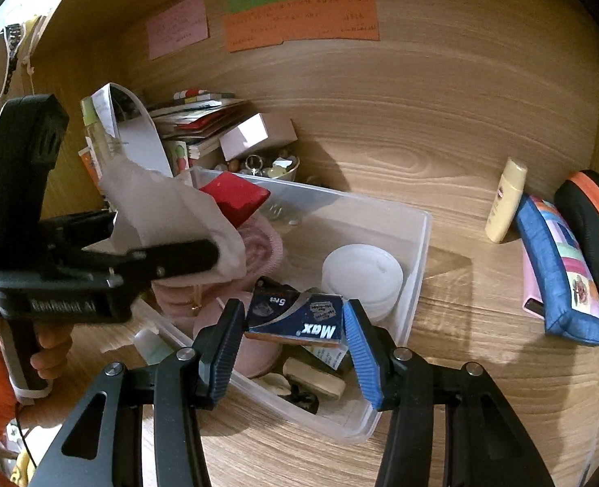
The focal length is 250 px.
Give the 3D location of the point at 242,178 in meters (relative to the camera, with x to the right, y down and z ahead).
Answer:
(-0.055, -0.064, 0.237)

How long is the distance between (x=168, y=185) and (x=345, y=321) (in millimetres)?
116

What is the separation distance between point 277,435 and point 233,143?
0.298 m

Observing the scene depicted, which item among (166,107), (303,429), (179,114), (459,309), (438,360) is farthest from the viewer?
(166,107)

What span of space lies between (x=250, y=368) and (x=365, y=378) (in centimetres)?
9.1

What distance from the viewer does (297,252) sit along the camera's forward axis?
0.838 ft

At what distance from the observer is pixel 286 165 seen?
0.288 m

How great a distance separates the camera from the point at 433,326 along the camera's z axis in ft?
0.580

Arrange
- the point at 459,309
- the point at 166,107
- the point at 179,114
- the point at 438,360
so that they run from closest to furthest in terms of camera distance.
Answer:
the point at 438,360
the point at 459,309
the point at 179,114
the point at 166,107

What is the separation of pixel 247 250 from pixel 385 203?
115 mm

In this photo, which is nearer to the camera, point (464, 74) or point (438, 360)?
point (438, 360)

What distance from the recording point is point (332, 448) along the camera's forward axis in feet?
0.381

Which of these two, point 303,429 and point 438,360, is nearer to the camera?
point 303,429

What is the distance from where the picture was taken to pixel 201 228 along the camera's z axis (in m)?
0.134

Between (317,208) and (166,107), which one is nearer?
(317,208)

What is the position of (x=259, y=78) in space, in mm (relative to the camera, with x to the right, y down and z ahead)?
(-53, -225, 287)

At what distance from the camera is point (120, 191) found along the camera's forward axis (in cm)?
10.8

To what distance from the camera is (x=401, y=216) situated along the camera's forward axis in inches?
7.11

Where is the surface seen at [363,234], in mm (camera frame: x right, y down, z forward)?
(55, -7, 211)

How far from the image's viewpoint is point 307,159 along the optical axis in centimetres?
33.8

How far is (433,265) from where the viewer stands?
229mm

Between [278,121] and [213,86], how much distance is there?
0.140 meters

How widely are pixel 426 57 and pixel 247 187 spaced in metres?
0.245
